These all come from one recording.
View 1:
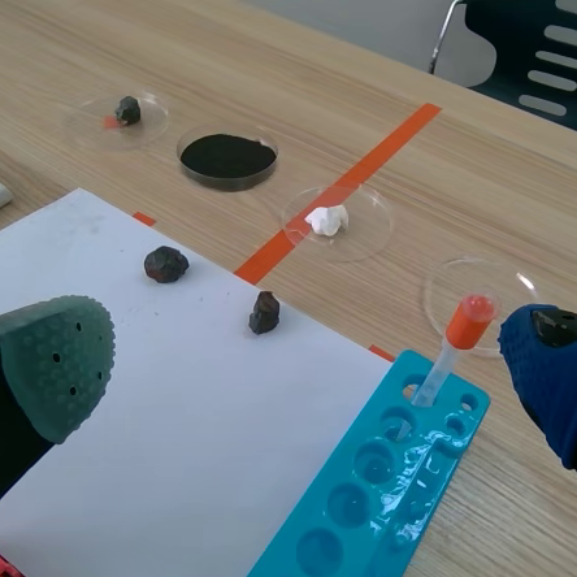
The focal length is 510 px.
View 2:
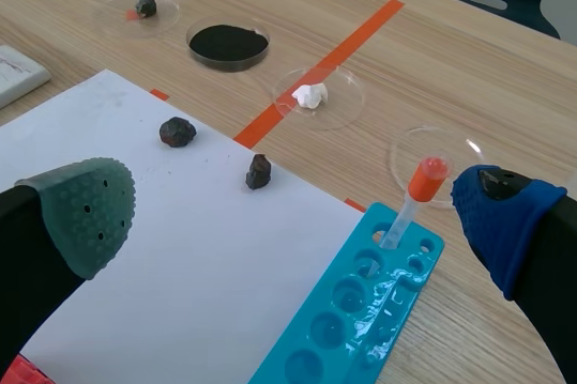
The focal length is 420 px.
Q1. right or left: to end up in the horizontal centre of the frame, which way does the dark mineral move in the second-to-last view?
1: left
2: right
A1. 2

